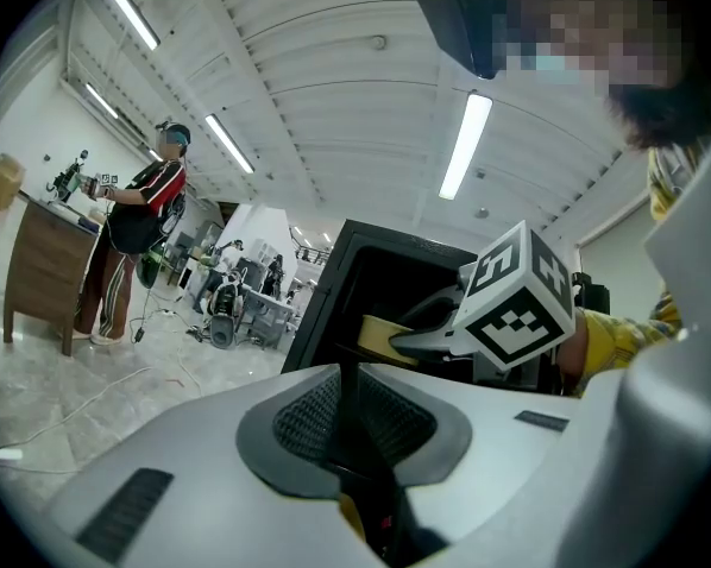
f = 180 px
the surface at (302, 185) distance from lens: 2.7 m
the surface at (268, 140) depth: 2.0 m
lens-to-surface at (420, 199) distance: 2.2 m
